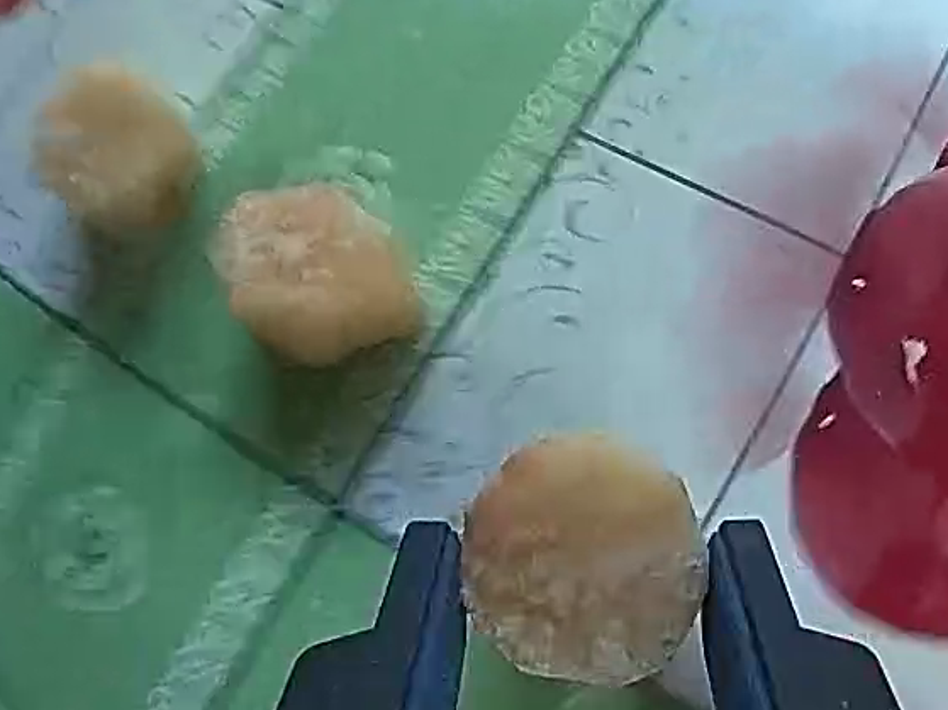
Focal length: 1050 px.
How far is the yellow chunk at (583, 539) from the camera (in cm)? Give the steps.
Real span ≈ 2.9 cm
Edges: (583, 432), (583, 685)
Span in pixels = 685 − 432 = 253 px
Depth = focal length × real span ÷ span in pixels = 1050 × 2.9 ÷ 253 = 12.0 cm
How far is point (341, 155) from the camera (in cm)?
17.0
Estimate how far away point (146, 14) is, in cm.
18.8
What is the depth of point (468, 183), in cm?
16.5
